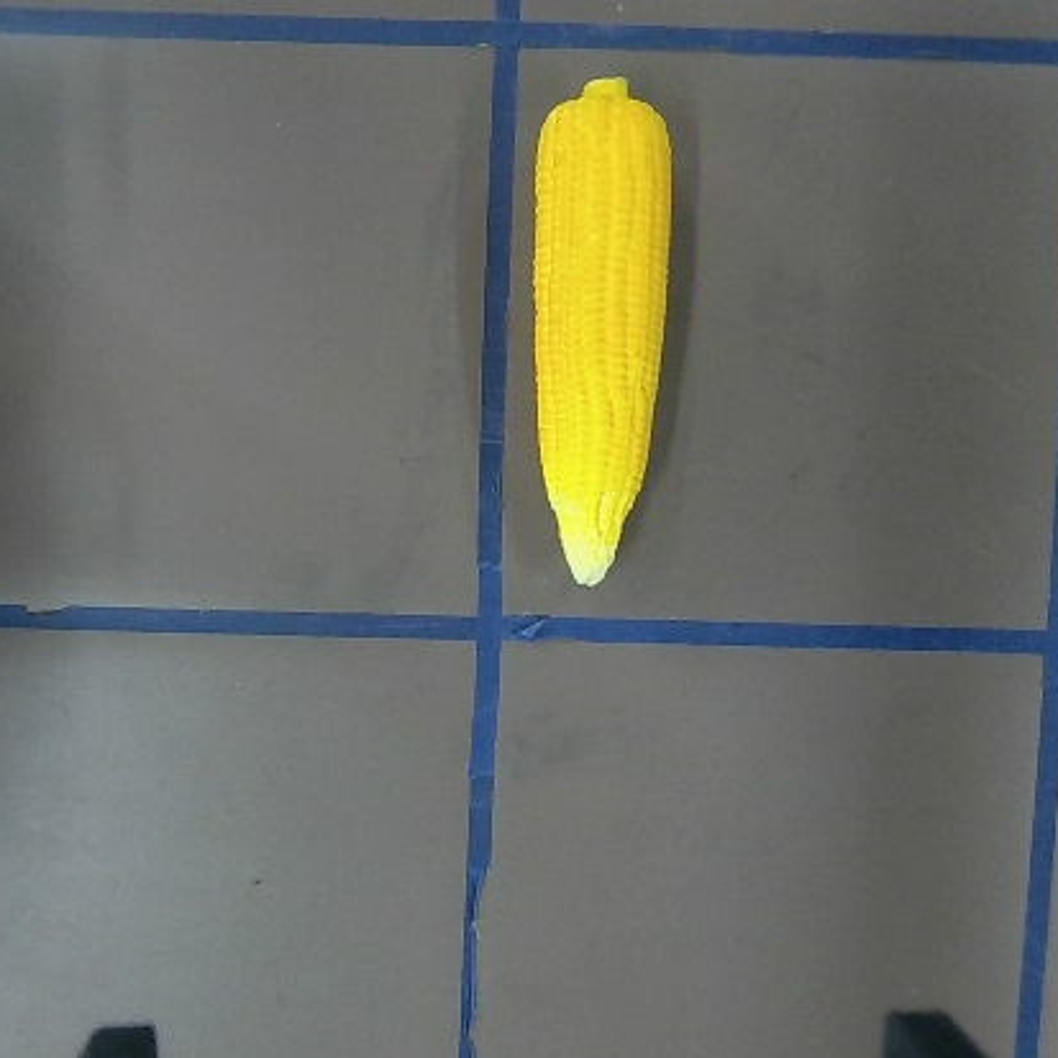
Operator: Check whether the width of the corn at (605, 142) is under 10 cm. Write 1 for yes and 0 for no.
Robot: 1
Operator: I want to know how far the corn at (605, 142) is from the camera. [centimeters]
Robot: About 43.5 cm.
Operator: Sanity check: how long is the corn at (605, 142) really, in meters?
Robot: About 0.189 m.
